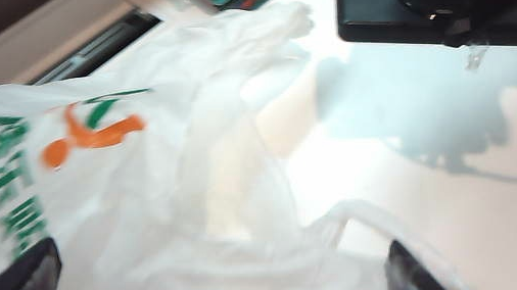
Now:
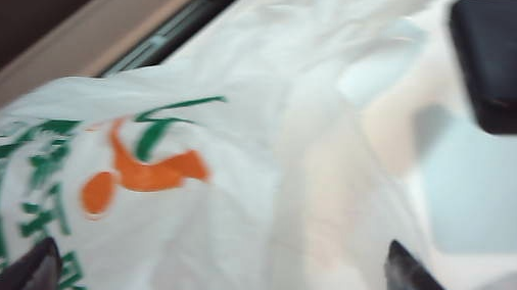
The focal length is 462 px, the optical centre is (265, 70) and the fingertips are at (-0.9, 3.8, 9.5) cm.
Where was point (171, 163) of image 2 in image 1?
[115, 128]
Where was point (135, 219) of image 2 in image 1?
[87, 166]
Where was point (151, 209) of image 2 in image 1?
[100, 158]
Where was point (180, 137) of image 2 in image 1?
[122, 109]
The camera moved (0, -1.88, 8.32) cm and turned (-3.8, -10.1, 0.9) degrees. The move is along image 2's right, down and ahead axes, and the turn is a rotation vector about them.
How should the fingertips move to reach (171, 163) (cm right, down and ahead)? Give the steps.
In image 1: (115, 128)
Lens distortion: small
Without the rotation = (115, 128) rotated by (3.8, 10.1, -0.9) degrees = (202, 97)
Parallax in y = 97 − 163 = -66 px
Pixels from centre = 97 − 70 = 27 px
Depth = (focal length × move down − pixels from centre × move ahead) ÷ parallax = (462 × (-1.88) − 27 × 8.32) ÷ (-66) = (-868.56 − 224.64) ÷ (-66) = -1093.2 ÷ (-66) = 16.6 cm
Right of the camera = (x − centre x) × depth ÷ focal length = (171 − 265) × 16.6 ÷ 462 = -3.4 cm
Down from the camera = (y − centre y) × depth ÷ focal length = (163 − 70) × 16.6 ÷ 462 = 3.3 cm
From the fingertips = (right, down, depth) − fingertips = (-3.4, 3.3, 16.6) − (-0.9, 3.8, 9.5) = (-2.5, -0.5, 7.1) cm
Is that point where the fingertips would close? no
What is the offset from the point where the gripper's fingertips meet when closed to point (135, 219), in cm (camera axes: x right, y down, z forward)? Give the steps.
In image 1: (87, 166)
Lens distortion: small
Without the rotation = (87, 166) rotated by (3.8, 10.1, -0.9) degrees = (178, 132)
Parallax in y = 132 − 219 = -87 px
Pixels from centre = 132 − 70 = 62 px
Depth = (focal length × move down − pixels from centre × move ahead) ÷ parallax = (462 × (-1.88) − 62 × 8.32) ÷ (-87) = (-868.56 − 515.84) ÷ (-87) = -1384.4 ÷ (-87) = 15.9 cm
Right of the camera = (x − centre x) × depth ÷ focal length = (135 − 265) × 15.9 ÷ 462 = -4.5 cm
Down from the camera = (y − centre y) × depth ÷ focal length = (219 − 70) × 15.9 ÷ 462 = 5.1 cm
From the fingertips = (right, down, depth) − fingertips = (-4.5, 5.1, 15.9) − (-0.9, 3.8, 9.5) = (-3.6, 1.3, 6.4) cm
Is that point where the fingertips would close? no
